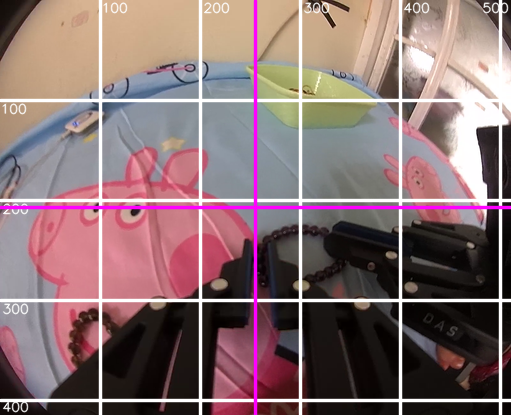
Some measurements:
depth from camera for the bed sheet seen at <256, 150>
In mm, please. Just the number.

197

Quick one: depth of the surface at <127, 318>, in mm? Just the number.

86

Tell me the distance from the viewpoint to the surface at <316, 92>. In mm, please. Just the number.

338

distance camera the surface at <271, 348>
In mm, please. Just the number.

90

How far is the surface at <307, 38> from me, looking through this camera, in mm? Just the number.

362

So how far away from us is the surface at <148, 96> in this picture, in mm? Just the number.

273

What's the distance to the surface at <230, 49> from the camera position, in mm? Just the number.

322

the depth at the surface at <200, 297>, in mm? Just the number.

70

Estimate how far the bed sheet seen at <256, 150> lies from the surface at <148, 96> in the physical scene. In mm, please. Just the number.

246

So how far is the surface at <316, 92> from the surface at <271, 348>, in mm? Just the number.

409

